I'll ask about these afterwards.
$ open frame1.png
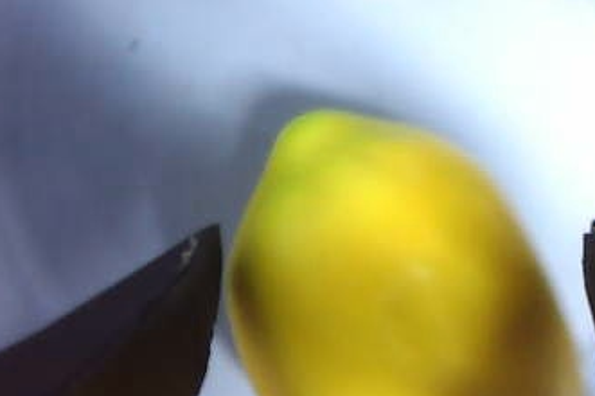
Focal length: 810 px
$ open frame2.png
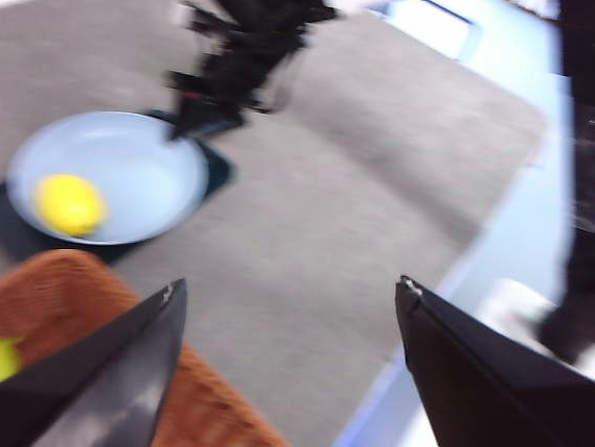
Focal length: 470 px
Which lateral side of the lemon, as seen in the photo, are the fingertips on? right
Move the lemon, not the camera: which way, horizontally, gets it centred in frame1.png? left
